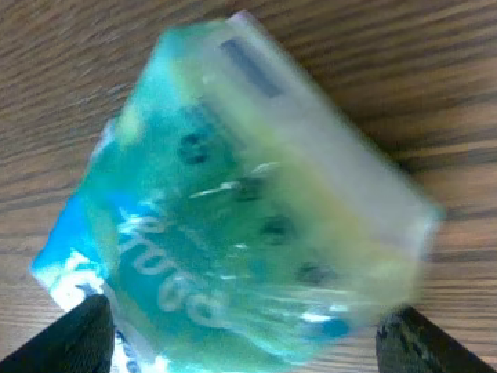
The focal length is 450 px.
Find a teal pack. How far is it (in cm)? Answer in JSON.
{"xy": [245, 227], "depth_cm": 7.1}
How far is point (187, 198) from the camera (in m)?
0.073
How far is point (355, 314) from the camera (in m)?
0.072
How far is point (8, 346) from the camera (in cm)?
19.4
